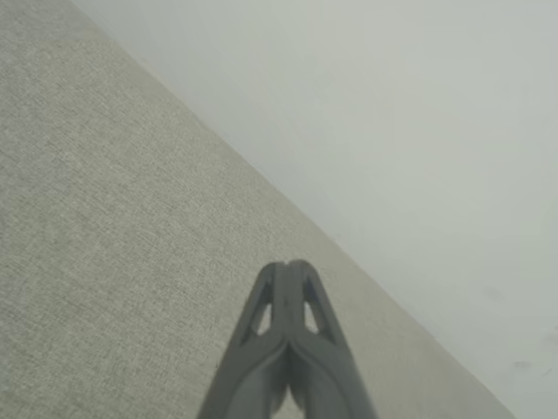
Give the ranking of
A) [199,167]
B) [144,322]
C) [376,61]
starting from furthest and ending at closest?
[376,61], [199,167], [144,322]

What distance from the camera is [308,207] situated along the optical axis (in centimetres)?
66.5

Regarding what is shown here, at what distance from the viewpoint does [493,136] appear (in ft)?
1.956

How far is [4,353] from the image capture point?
6.58 inches

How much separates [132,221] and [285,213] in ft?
0.608

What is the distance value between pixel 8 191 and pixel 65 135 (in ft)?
0.202

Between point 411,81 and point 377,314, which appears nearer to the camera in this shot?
point 377,314

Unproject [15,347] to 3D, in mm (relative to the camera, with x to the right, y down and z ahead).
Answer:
(-100, 52, 171)

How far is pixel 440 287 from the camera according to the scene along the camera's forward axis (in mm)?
729

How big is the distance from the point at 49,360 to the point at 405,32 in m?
0.511

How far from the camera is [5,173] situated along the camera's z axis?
21.7 centimetres

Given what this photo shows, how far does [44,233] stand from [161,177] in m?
0.106

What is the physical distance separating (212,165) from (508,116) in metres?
0.419

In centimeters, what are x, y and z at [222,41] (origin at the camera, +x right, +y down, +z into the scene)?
(-6.7, -20.1, 55.9)

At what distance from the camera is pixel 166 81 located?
1.928ft

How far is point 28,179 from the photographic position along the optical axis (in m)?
0.225

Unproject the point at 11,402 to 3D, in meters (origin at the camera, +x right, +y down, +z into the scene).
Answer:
(-0.095, 0.069, 0.159)

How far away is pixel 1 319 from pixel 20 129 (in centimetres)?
11.0

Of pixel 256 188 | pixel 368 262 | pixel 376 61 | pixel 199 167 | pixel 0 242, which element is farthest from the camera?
pixel 368 262

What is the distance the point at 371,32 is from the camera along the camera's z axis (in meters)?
0.542

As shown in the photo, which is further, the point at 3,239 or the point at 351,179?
the point at 351,179

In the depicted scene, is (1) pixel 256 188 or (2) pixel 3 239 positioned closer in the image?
(2) pixel 3 239

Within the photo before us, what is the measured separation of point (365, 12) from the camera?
1.747 feet
